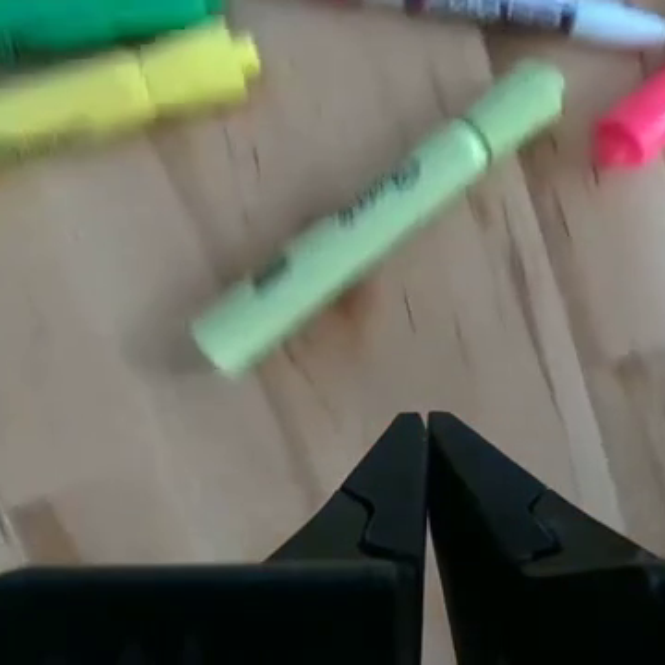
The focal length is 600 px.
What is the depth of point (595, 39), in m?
0.178
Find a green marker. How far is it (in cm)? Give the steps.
Pixel: (274, 302)
Endpoints: (205, 355), (560, 75)
Apparent size = sqrt((560 - 205)**2 + (355 - 75)**2) = 452 px
Actual size ~ 12.7 cm
Distance = focal length * actual size / apparent size = 600 * 12.7 / 452 = 16.9 cm
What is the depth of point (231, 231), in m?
0.172
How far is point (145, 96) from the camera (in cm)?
15.3
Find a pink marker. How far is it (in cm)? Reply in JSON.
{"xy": [651, 117], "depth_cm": 17.0}
